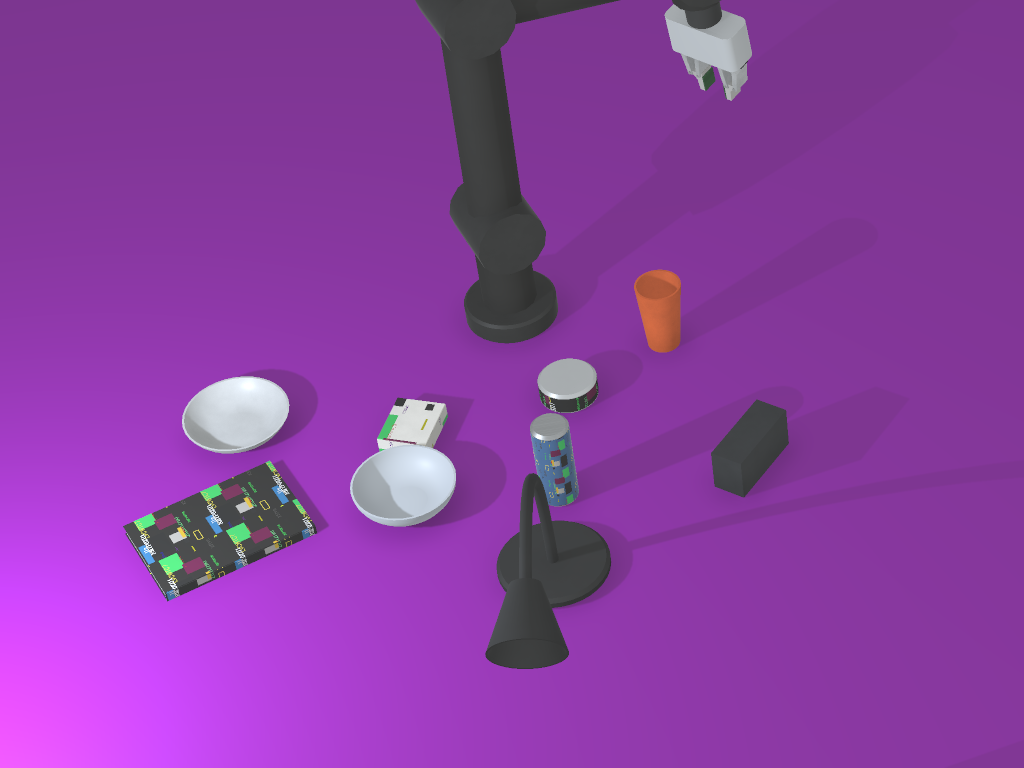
**What distance separates the cup at (660, 308) from the camera (m)? No need to be exact.**
The depth is 4.1 meters.

**Please report the distance between the lens and the can at (568, 385). In m, please. No need to be exact.**
It's roughly 4.0 meters from the lens.

**From where this photo was taken, how far away is the block at (750, 448) (m)? No need to be exact.**
I'd say 3.9 meters.

**How far does the cup at (660, 308) sit from the block at (750, 448) (m)? No need to be exact.**
0.3 meters or so.

**How far from the camera would you say the bowl at (235, 414) is (m)? No need to be exact.**
The depth is 4.1 meters.

**Along the viewing direction, how far away is the point at (199, 538) (m)? No need to be exact.**
Somewhere near 3.9 meters.

**Tell me how far into the scene the point at (577, 529) sits, measured from the camera. In m, please. No need to be exact.**
It's 3.9 meters away.

